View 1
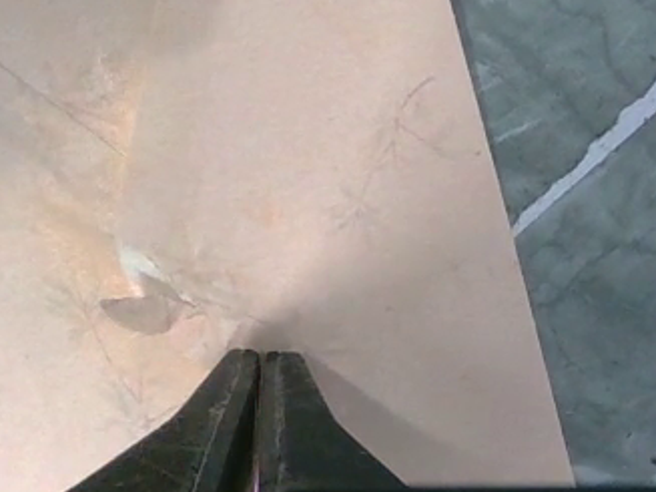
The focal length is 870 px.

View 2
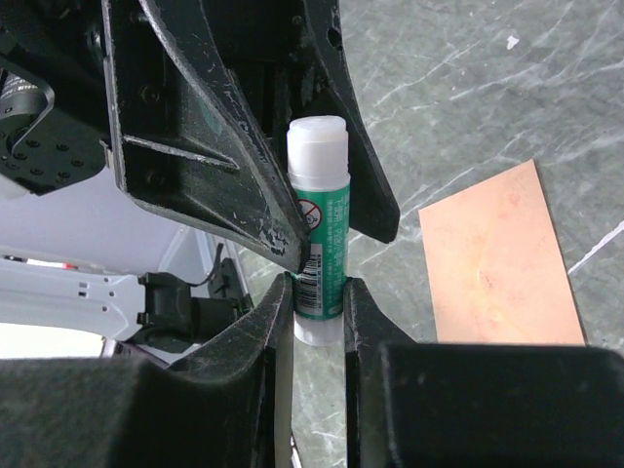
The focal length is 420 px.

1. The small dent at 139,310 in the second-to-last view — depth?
approximately 15.3 cm
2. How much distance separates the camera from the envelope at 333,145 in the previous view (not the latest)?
approximately 13.7 cm
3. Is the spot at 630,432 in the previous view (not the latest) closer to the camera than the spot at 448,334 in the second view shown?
yes
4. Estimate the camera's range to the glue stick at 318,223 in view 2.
approximately 12.5 cm
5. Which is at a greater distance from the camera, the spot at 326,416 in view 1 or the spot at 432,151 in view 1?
the spot at 432,151 in view 1
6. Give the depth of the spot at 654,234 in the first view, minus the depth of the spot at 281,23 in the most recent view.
-3.0 cm
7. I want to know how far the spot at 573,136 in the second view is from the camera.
approximately 29.7 cm
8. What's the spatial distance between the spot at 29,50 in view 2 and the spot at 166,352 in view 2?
approximately 41.1 cm
